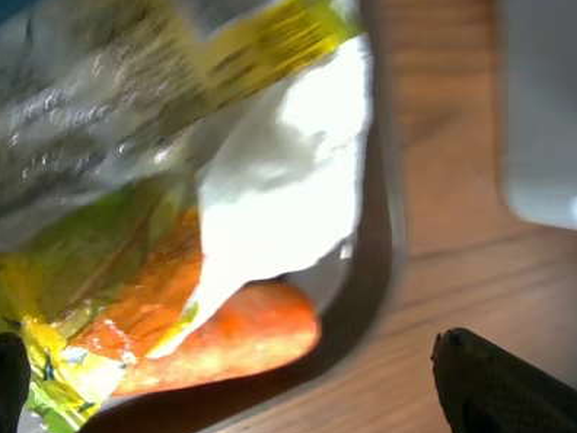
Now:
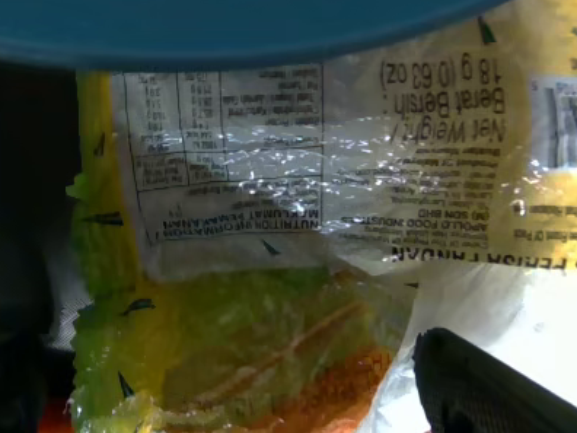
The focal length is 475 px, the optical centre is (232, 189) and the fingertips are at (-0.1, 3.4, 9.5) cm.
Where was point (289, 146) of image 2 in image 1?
[44, 112]
